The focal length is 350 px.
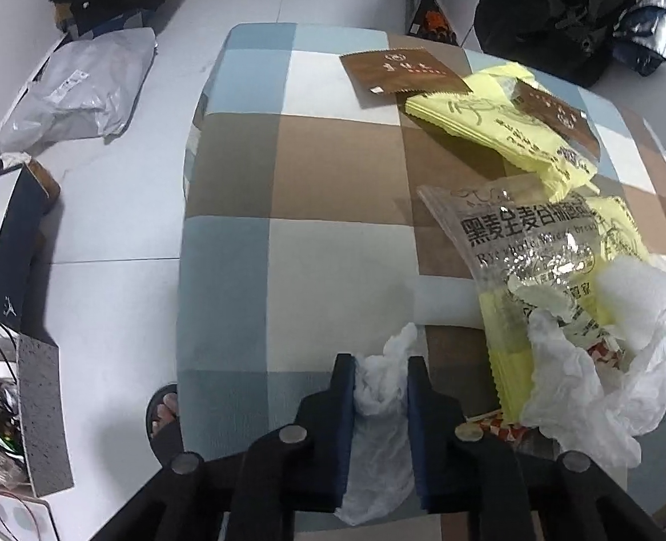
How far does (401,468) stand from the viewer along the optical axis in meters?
0.098

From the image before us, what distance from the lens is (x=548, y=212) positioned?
12.5 cm

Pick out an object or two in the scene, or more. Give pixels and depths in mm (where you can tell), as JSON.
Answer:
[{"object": "crumpled white tissue", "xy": [378, 389], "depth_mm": 105}, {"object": "floor", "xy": [112, 358], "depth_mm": 485}, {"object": "clear bread bag", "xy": [527, 246]}, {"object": "checked tabletop", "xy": [276, 178], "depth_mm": 149}]

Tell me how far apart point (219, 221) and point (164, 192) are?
551 millimetres

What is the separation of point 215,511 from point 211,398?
0.172 ft

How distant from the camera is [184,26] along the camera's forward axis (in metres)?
0.801

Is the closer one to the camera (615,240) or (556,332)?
(556,332)

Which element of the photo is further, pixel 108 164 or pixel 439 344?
pixel 108 164

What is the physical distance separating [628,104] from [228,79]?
0.530 m

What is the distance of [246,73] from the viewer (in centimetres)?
17.2

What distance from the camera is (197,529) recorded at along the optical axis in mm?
53

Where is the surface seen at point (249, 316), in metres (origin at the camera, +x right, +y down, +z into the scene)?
(-0.031, 0.017, 0.127)

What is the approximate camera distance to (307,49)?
187 mm

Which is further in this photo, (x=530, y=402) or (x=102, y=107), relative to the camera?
(x=102, y=107)

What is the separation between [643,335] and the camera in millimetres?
86

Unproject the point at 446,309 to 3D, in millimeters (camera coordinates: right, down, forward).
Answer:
(46, 16, 138)

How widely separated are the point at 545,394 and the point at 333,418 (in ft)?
0.233

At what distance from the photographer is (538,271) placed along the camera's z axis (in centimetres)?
11.8
